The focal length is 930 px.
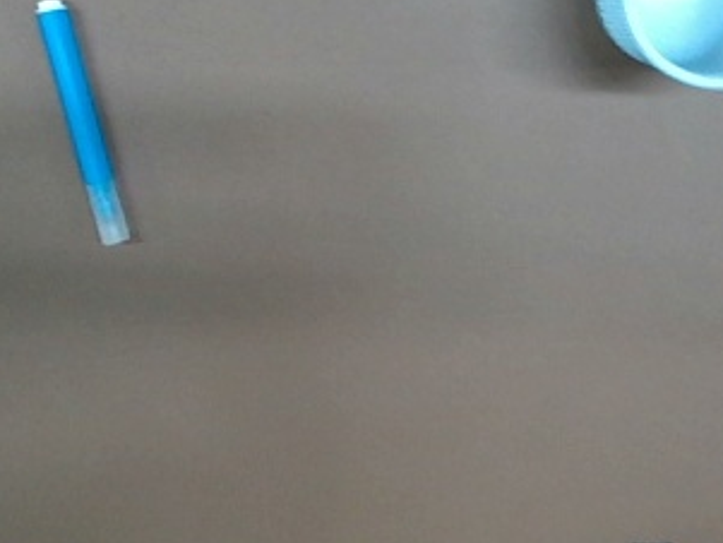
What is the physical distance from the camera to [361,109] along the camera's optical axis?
0.495m

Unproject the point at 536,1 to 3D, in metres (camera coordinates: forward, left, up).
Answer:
(0.471, -0.091, 0.140)

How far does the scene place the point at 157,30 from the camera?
0.491 m

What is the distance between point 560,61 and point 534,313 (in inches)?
5.52

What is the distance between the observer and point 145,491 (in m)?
0.569

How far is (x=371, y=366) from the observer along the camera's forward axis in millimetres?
536

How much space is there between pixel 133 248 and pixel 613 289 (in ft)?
0.881

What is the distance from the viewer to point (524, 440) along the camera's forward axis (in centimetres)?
54.3

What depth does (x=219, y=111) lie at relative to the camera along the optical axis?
50.1 centimetres

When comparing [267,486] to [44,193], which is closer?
[44,193]

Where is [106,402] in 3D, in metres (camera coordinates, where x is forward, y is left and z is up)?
(0.554, 0.147, -0.076)

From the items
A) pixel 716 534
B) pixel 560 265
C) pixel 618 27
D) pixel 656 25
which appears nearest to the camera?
pixel 618 27

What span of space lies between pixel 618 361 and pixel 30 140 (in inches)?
13.72

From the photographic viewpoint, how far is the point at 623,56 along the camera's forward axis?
1.563 ft

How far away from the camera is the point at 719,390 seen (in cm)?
52.5

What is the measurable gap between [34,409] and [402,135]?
26.9 cm

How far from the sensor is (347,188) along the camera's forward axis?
50.8 centimetres

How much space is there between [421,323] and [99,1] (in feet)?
0.803

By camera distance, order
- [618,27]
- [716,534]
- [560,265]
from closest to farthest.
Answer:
[618,27] → [560,265] → [716,534]

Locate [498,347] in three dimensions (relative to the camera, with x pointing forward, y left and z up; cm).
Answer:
(52.7, -7.8, -4.3)

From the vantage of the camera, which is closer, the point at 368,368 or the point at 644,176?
the point at 644,176

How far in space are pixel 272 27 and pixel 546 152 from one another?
6.29 inches
